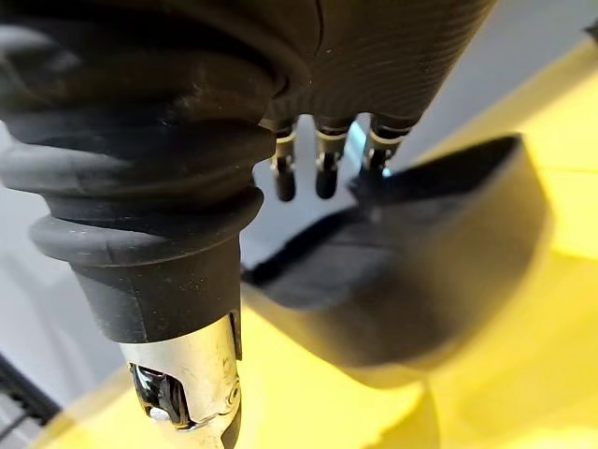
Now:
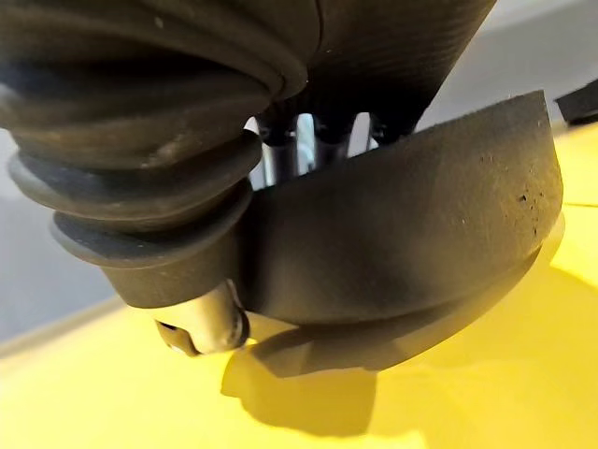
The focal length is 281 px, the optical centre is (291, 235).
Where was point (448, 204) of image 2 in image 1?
[486, 204]
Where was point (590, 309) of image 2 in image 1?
out of view
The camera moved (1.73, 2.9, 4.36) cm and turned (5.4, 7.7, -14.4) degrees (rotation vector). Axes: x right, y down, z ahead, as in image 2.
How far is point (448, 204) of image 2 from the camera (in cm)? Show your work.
Same point in image 1: (486, 204)
Lens distortion: small
Corrected for the turn = (486, 204) rotated by (-5.4, -7.7, 14.4) degrees = (433, 273)
Shift in y = 273 - 204 = 69 px
Pixels from centre = 273 - 235 = 38 px
Depth = (focal length * move down - pixels from centre * move ahead) / shift = (281 * 2.9 - 38 * 4.36) / 69 = (814.9 - 165.68) / 69 = 649.22 / 69 = 9.4 cm
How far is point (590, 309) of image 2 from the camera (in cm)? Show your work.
Same point in image 1: out of view, so can't triangulate
Depth by eye: about 10.8 cm
